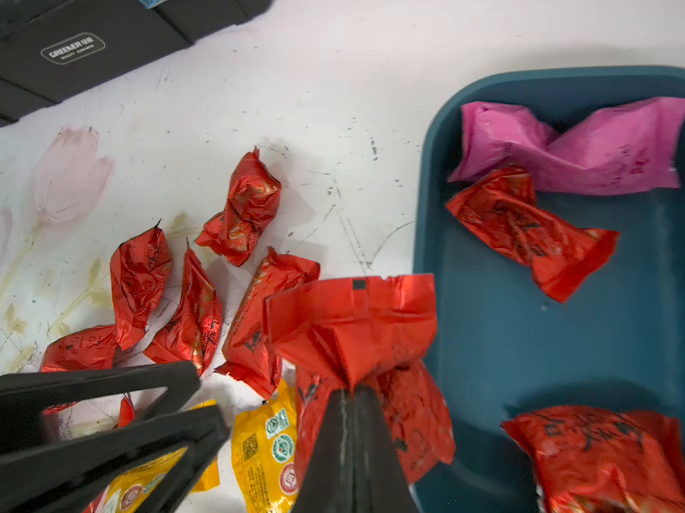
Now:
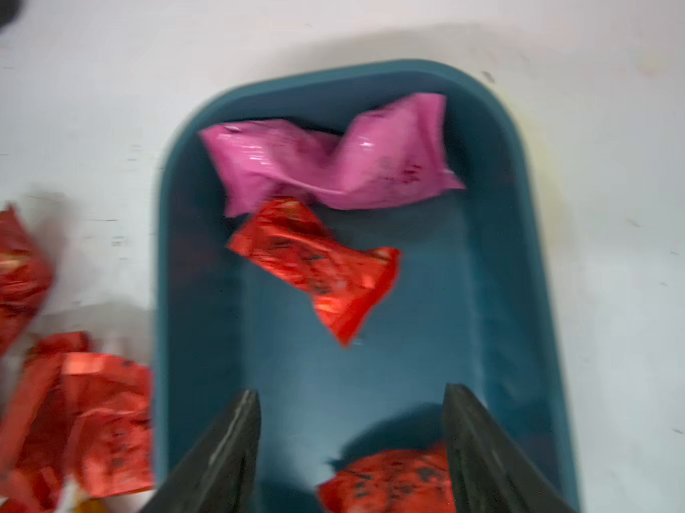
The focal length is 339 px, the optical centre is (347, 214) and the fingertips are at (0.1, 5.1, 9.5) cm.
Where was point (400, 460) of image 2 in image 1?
[593, 413]
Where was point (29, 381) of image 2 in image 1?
[264, 283]
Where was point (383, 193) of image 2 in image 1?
[610, 177]
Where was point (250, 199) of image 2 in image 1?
[476, 168]
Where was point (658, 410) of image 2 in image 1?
out of view
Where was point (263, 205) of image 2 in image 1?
[494, 173]
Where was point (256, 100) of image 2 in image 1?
[513, 86]
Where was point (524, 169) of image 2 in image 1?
out of view
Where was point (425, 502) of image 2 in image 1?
[626, 449]
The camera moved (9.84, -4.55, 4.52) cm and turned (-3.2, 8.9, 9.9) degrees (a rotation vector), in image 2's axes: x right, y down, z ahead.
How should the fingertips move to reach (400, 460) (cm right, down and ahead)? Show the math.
Match in image 1: (593, 413)
Lens distortion: small
Without the rotation = (593, 413) rotated by (3.2, -8.9, -9.9) degrees = (540, 336)
Shift in x = 540 − 400 = 140 px
Pixels from centre = 540 − 347 = 193 px
Depth = (focal length × move right − pixels from centre × move ahead) ÷ shift = (339 × 9.84 − 193 × 4.52) ÷ 140 = (3335.76 − 872.36) ÷ 140 = 2463.4 ÷ 140 = 17.6 cm
Right of the camera ≈ 2.7 cm
Down from the camera ≈ 11.9 cm
Offset = (right, down, depth) − fingertips = (2.7, 11.9, 17.6) − (0.1, 5.1, 9.5) = (2.6, 6.8, 8.1) cm
Between the fingers? no
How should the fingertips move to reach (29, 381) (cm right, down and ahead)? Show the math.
Match in image 1: (264, 283)
Lens distortion: small
Without the rotation = (264, 283) rotated by (3.2, -8.9, -9.9) degrees = (219, 285)
Shift in x = 219 − 29 = 190 px
Pixels from centre = 219 − 347 = -128 px
Depth = (focal length × move right − pixels from centre × move ahead) ÷ shift = (339 × 9.84 − (-128) × 4.52) ÷ 190 = (3335.76 − (-578.56)) ÷ 190 = 3914.32 ÷ 190 = 20.6 cm
Right of the camera ≈ -19.4 cm
Down from the camera ≈ 9.5 cm
Offset = (right, down, depth) − fingertips = (-19.4, 9.5, 20.6) − (0.1, 5.1, 9.5) = (-19.5, 4.4, 11.1) cm
Between the fingers? no
